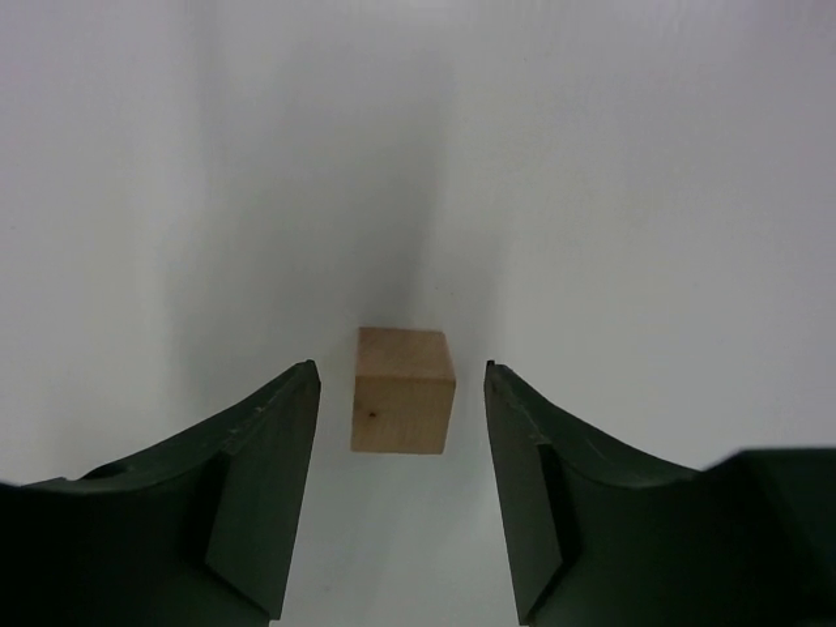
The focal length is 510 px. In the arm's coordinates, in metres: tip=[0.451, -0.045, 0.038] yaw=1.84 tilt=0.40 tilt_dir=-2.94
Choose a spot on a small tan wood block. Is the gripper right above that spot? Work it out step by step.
Small tan wood block: at (405, 379)
Spot straight below the gripper: (399, 377)
Error right in the image ≈ 0.001 m
Error up in the image ≈ 0.001 m
Image right, in the arm's axes = (cos(yaw), sin(yaw)) = (cos(1.84), sin(1.84)) = (-0.266, 0.964)
Image up, in the arm's axes = (-sin(yaw), cos(yaw)) = (-0.964, -0.266)
Move = error right × image right + error up × image up = 0.001 × (-0.266, 0.964) + 0.001 × (-0.964, -0.266) = (-0.001, 0.001) m
New position = tip + move = (0.451, -0.045) + (-0.001, 0.001) = (0.450, -0.044) m
Length of the move = √((-0.001)² + 0.001²) = 0.001 m
Lined up (within 0.02 m)? 0.001 < 0.02, so yes
